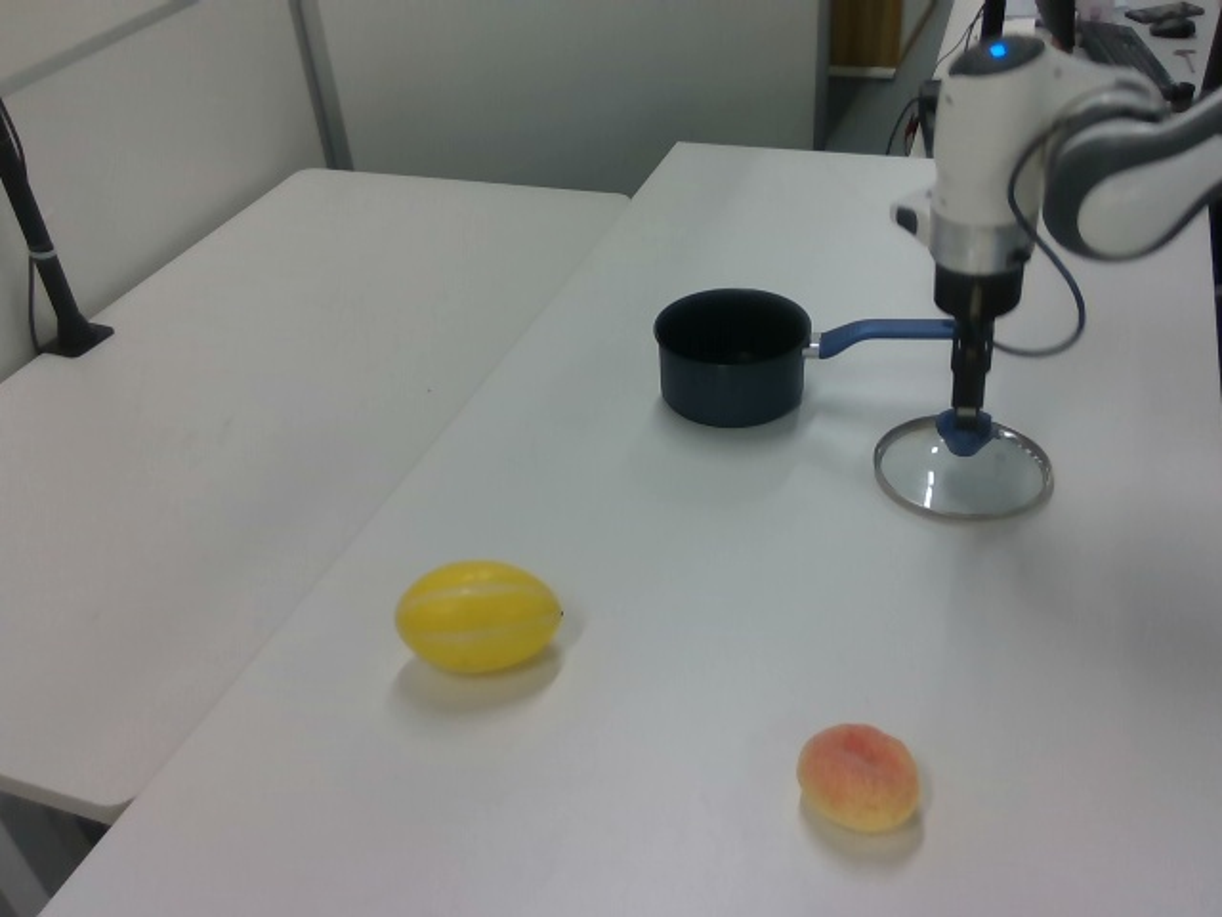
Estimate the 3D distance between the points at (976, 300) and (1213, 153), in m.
0.24
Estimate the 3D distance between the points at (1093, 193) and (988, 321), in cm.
20.3
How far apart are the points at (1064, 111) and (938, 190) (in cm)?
11.3
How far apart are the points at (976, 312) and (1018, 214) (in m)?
0.10
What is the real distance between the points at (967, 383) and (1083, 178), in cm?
23.7
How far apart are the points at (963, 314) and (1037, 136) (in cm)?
16.9
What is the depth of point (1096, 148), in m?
0.83
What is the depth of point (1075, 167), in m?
0.83
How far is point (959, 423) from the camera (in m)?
1.07
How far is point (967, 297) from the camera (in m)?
1.00
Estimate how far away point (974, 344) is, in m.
1.02
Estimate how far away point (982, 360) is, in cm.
100.7
